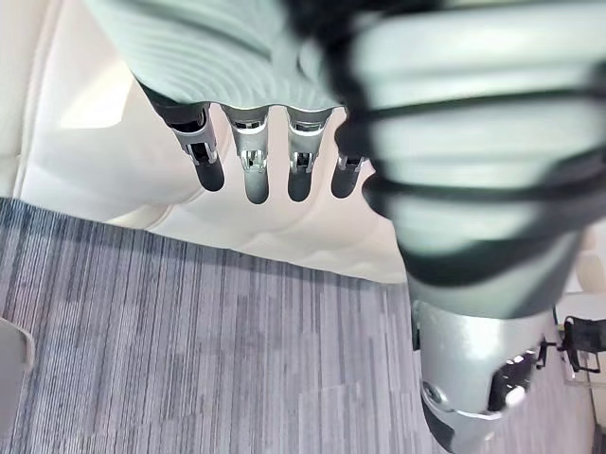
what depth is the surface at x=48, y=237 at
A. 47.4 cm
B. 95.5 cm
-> A.
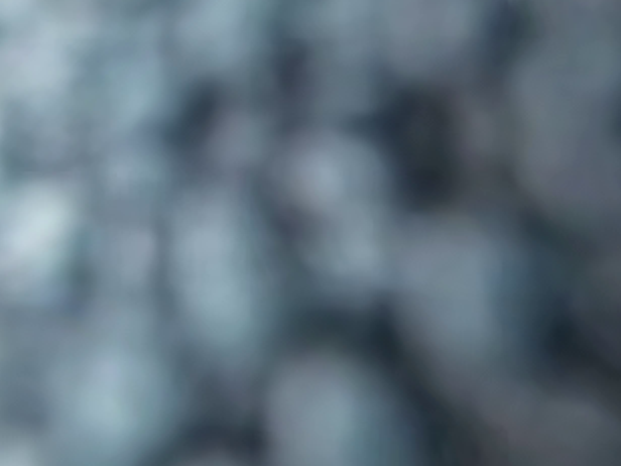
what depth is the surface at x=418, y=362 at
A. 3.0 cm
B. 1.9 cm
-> A.
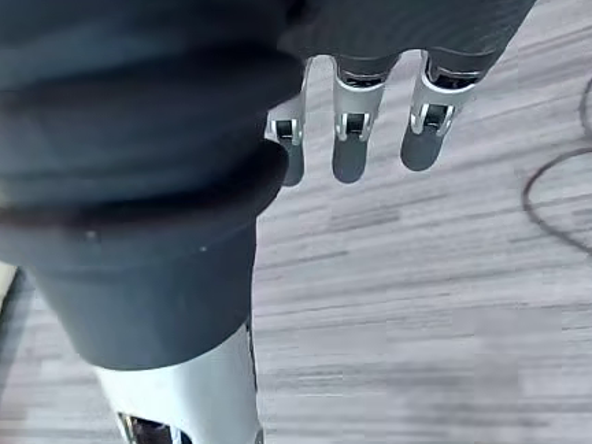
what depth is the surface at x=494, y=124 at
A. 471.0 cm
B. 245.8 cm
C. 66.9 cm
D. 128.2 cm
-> C.
